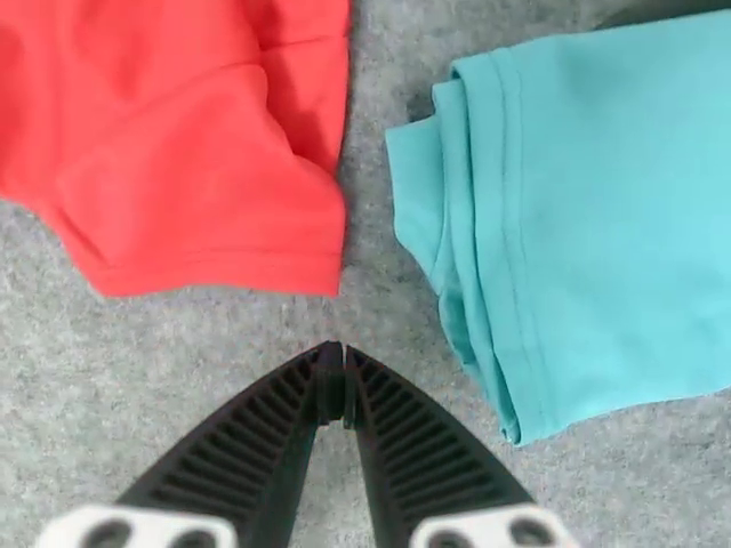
Q1. How far is the teal shirt @ <571, 218> from where the picture was taken? Roughly is fine. Reply in plain English.
A1. The camera's distance to the teal shirt @ <571, 218> comes out to 19cm.

Q2. What's the z-distance of the surface at <605, 379> from the camera? Roughly is fine. Reply in plain English.
A2. The z-distance from the camera to the surface at <605, 379> is 20cm.

Q3. Camera distance of the surface at <50, 203>? Roughly is fine. Reply in plain English.
A3. Along the camera's viewing axis, the surface at <50, 203> is 21cm out.

Q4. Camera distance of the surface at <403, 301>? Roughly is fine. Reply in plain English.
A4. The range from the camera to the surface at <403, 301> is 24cm.

Q5. Where along the depth axis is the surface at <428, 175>, counting from the camera? Roughly is fine. Reply in plain English.
A5. The estimated depth of the surface at <428, 175> from the camera is 18cm.

Q6. Which one is closer to the lens, the surface at <369, 312> or the surface at <382, 477>, in this image? Reply in plain English.
A6. Looking at the surface at <369, 312> and the surface at <382, 477>, the camera sits closer to the surface at <382, 477>.

Q7. How far is the surface at <49, 393> from where the picture was taken? Roughly is fine. Reply in plain English.
A7. The surface at <49, 393> appears at a camera distance of 25cm.

